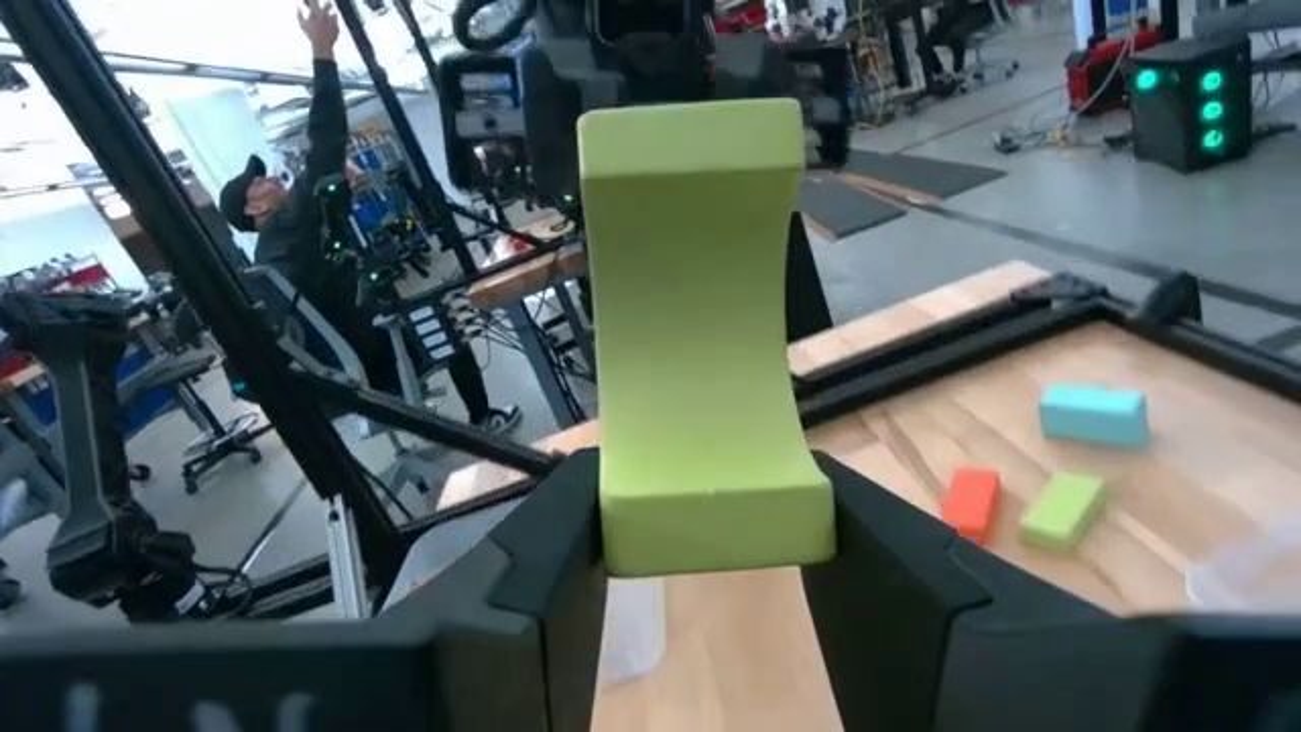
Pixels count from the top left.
Which side of the frame, left or right, is free of the teal block at [1094, 415]?
[A] right
[B] left
[B]
Putting the teal block at [1094, 415] into the spot the green block at [716, 489] currently occupies means moving it which way in the image, right or left?
[A] right
[B] left
[B]
